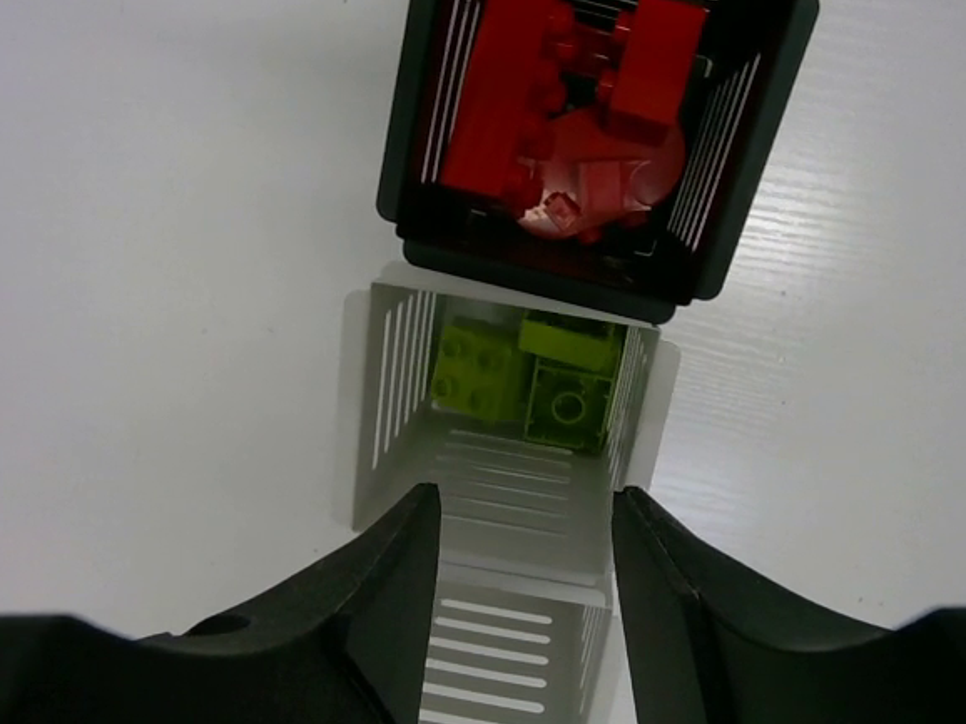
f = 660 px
For the black container seen at (x=530, y=263) versus the white container seen at (x=522, y=664) in the camera frame, the vertical direction is up.
Judged by distance to the camera, the black container seen at (x=530, y=263) versus the white container seen at (x=522, y=664) is closer.
For the white container seen at (x=522, y=664) versus the lego seen at (x=482, y=367) in the camera frame, the vertical direction is down.
the depth move for the lego seen at (x=482, y=367) to reach the black container seen at (x=530, y=263), relative to the camera, is closer
